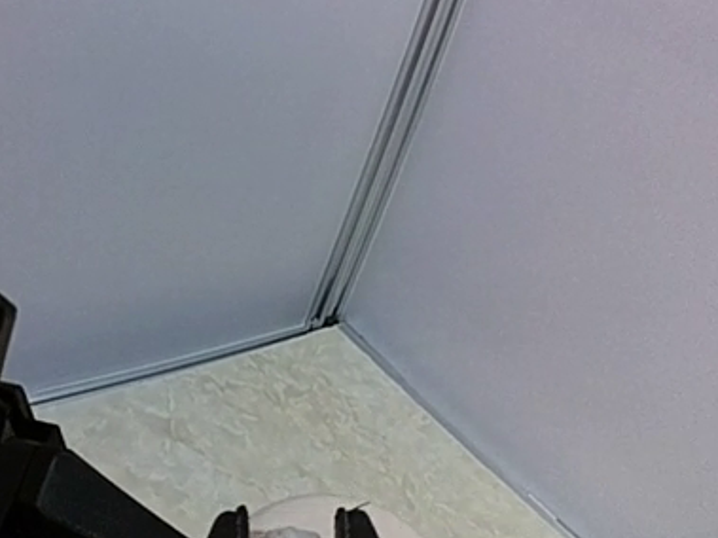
the spot at column 682, row 197 vs the spot at column 82, row 86 depth delta ... 8.6 cm.
the spot at column 628, row 451 vs the spot at column 148, row 69 depth delta ... 12.2 cm.
the spot at column 334, row 239 vs the spot at column 124, row 389 depth delta ... 20.5 cm.
the spot at column 711, row 451 distance from viewpoint ... 55.6 cm.
Euclidean distance the spot at column 711, row 451 to the spot at column 628, row 451 ... 9.1 cm.
